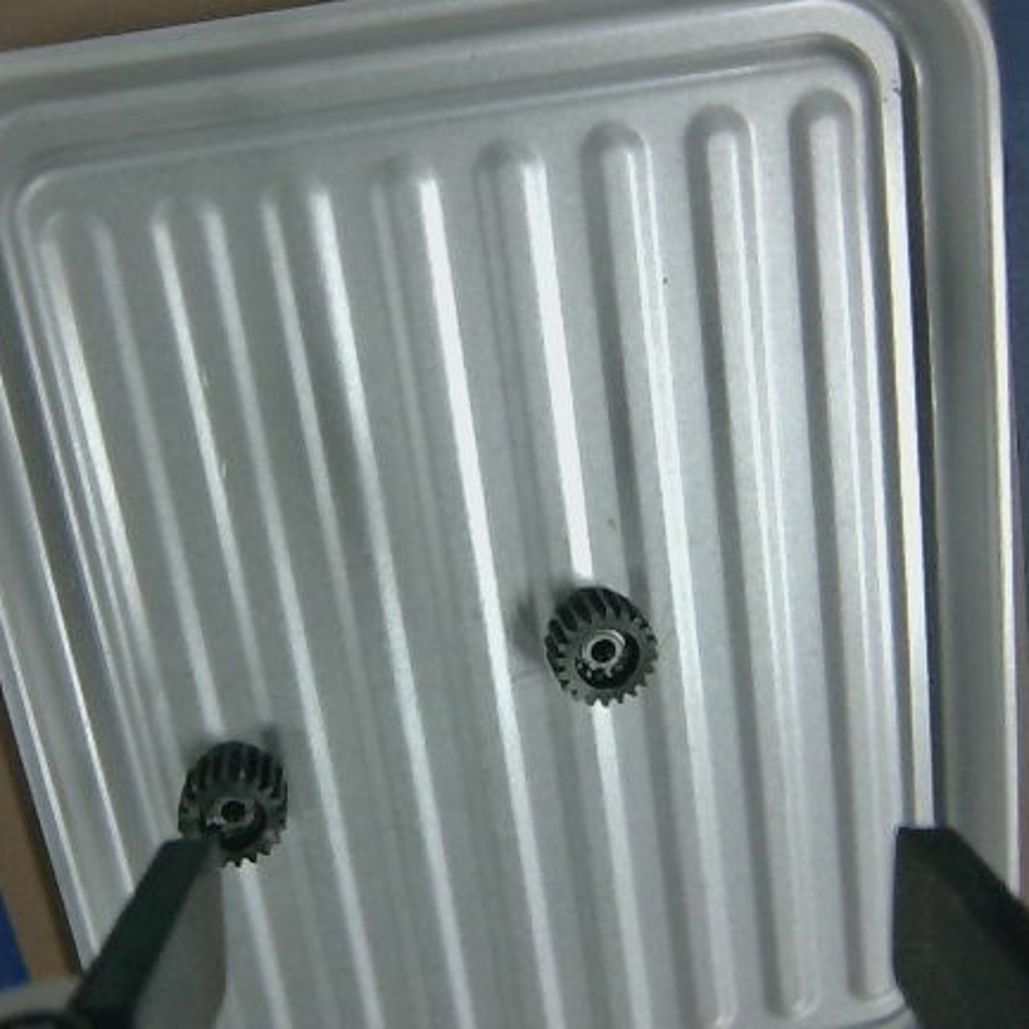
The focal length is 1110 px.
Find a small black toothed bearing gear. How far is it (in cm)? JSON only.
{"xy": [234, 802], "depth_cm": 22.5}
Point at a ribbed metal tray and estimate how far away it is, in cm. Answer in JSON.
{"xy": [345, 329], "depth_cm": 21.2}
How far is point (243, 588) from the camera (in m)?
0.222
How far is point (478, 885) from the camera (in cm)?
24.4
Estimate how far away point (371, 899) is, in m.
0.242
